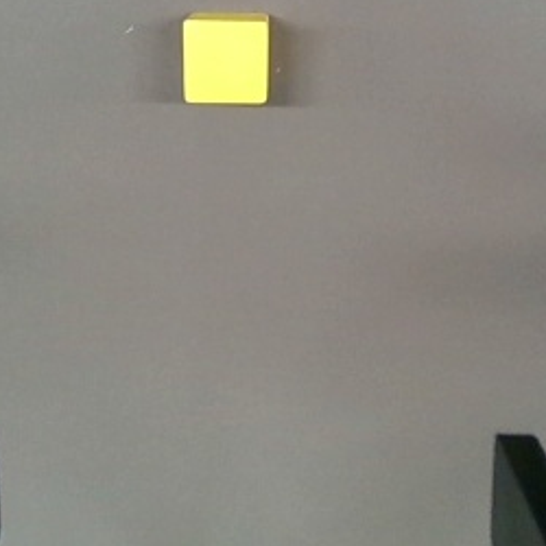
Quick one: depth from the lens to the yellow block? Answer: 497 millimetres
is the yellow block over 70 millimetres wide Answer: no
